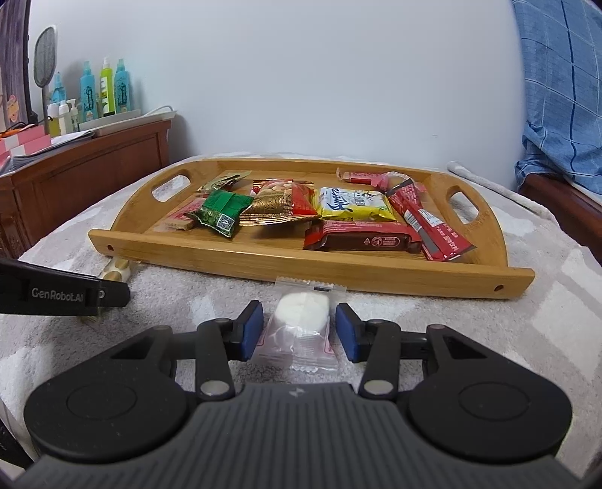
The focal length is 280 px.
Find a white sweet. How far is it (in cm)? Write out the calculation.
Location: (300, 311)
Edge pixels: (274, 313), (329, 313)
Apparent size = 329 - 274 = 55 px
True size ≈ 2.8 cm
Distance = focal length · true size / apparent size = 280 · 2.8 / 55 = 14.3 cm
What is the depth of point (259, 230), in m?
0.248
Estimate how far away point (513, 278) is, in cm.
15.5
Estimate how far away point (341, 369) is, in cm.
12.7
